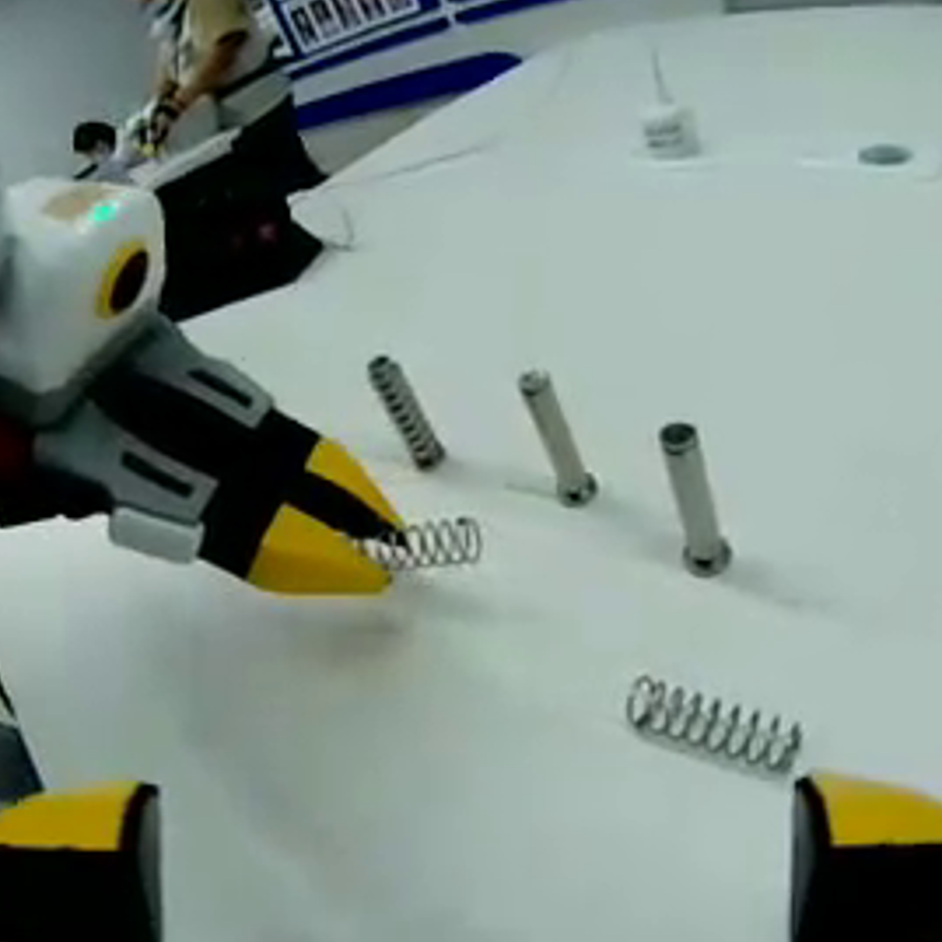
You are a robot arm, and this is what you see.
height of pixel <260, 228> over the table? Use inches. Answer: 2.0 inches.
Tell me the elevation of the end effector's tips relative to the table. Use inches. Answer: 3.1 inches.
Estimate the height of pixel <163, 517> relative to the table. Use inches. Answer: 3.6 inches.
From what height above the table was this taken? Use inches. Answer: 7.8 inches.
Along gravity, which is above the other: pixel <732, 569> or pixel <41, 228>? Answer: Pixel <41, 228>.
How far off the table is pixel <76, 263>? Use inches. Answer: 6.7 inches.
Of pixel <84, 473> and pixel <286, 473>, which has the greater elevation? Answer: Pixel <84, 473>.
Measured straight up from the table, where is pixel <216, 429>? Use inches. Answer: 3.5 inches.
